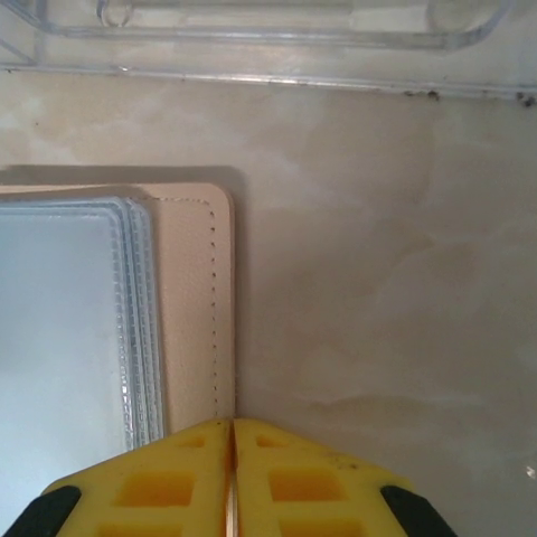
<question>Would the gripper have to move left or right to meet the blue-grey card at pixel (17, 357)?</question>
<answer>left</answer>
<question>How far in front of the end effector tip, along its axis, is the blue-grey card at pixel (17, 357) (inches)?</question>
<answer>0.5 inches</answer>
